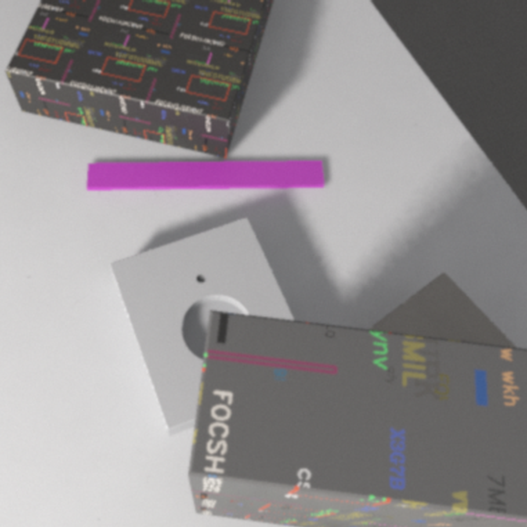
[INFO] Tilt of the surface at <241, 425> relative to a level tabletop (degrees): 0 degrees
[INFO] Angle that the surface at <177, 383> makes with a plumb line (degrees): 90 degrees
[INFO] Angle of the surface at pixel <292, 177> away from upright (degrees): 88 degrees
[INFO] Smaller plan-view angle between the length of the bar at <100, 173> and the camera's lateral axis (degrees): 3 degrees
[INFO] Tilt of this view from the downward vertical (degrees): 25 degrees
